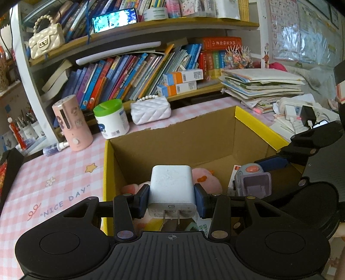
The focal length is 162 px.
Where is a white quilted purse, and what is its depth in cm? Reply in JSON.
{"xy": [151, 110], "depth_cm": 47.8}
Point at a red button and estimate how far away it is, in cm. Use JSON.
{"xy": [253, 168], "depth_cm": 17.1}
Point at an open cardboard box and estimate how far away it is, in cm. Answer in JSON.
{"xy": [257, 126], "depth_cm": 23.2}
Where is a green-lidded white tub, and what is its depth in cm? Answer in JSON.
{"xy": [111, 118], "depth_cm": 42.3}
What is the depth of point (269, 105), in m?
0.466
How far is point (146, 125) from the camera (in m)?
0.505
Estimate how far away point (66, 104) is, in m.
0.362
